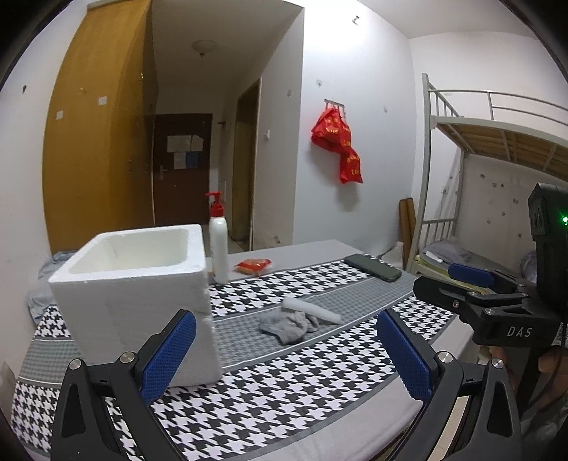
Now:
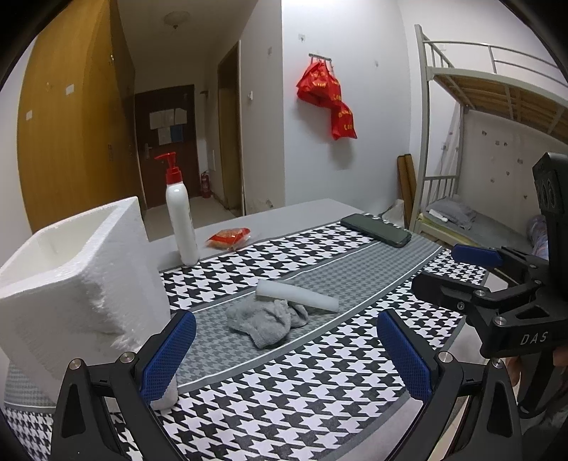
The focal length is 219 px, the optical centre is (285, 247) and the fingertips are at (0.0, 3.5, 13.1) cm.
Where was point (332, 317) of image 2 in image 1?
[335, 327]
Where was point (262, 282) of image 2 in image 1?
[285, 299]
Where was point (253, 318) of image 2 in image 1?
[279, 323]
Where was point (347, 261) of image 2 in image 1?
[347, 290]
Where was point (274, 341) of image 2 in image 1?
[295, 338]
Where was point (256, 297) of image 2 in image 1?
[282, 309]
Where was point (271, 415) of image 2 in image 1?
[293, 387]
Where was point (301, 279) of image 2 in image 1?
[312, 300]
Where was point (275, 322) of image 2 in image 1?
[295, 327]
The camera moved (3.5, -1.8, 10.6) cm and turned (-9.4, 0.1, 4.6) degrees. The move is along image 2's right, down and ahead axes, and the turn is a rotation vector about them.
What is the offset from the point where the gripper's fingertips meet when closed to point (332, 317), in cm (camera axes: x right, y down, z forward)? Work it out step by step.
Same point in image 1: (335, 327)
Lens distortion: too large to triangulate
Depth: about 26.2 cm
Right of the camera: about 5.9 cm
Down from the camera: about 8.9 cm
From the fingertips = (right, down, depth) - fingertips = (5.9, 8.9, 26.2) - (0.0, 3.5, 13.1) = (5.9, 5.4, 13.1) cm
Between the fingers? no
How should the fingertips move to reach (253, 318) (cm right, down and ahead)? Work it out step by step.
Same point in image 1: (279, 323)
Lens distortion: small
With the camera's turn undone = (279, 323) rotated by (9.4, -0.1, -4.6) degrees = (283, 285)
Parallax in y = 285 - 318 = -33 px
Pixels from centre = 285 - 247 = 38 px
Depth = (focal length * move down - pixels from centre * move ahead) / parallax = (219 * (-1.8) - 38 * 10.6) / (-33) = (-394.2 - 402.8) / (-33) = -797 / (-33) = 24.2 cm
Right of the camera: about -3.7 cm
Down from the camera: about 8.3 cm
From the fingertips = (right, down, depth) - fingertips = (-3.7, 8.3, 24.2) - (0.0, 3.5, 13.1) = (-3.7, 4.8, 11.1) cm
Between the fingers? no
